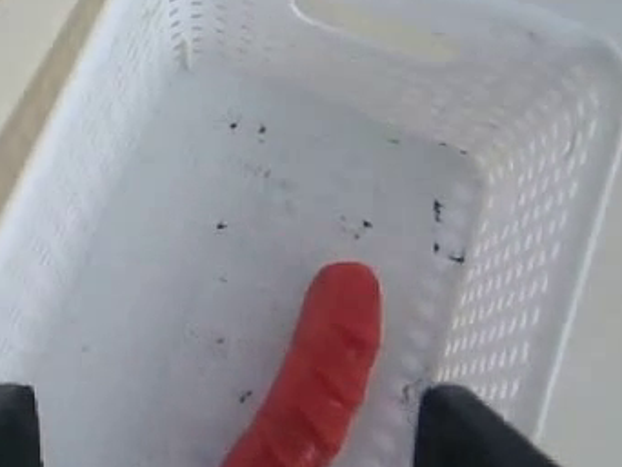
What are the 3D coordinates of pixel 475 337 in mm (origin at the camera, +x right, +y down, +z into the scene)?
(51, 32, 291)

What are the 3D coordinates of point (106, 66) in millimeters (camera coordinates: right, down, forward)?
(-57, -47, 245)

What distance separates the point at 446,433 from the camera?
0.107 metres

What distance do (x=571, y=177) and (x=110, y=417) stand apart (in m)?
0.162

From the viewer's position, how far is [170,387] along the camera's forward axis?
0.979ft

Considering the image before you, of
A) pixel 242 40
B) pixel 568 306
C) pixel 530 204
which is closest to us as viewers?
pixel 568 306

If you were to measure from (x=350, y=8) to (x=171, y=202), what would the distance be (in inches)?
3.65

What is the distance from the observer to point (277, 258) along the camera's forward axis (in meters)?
0.314

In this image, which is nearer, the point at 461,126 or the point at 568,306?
the point at 568,306

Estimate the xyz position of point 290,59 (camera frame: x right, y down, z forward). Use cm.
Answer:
(-0.7, -6.0, 30.8)

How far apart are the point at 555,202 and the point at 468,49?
0.052 metres

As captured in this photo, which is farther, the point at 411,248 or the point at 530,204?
the point at 411,248

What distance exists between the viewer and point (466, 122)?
310 mm

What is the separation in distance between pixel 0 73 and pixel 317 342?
134mm

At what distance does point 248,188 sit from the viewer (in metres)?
0.318

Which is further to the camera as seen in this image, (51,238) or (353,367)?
(353,367)

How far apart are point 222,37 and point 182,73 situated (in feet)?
0.079

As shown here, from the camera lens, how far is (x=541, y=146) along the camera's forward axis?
288mm

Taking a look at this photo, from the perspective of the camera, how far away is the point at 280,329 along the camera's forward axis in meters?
0.308

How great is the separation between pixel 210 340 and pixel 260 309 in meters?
0.020

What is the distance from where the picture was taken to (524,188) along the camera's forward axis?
0.294 m

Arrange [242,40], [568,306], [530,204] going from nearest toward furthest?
[568,306], [530,204], [242,40]

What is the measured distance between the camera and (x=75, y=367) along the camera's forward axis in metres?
0.295
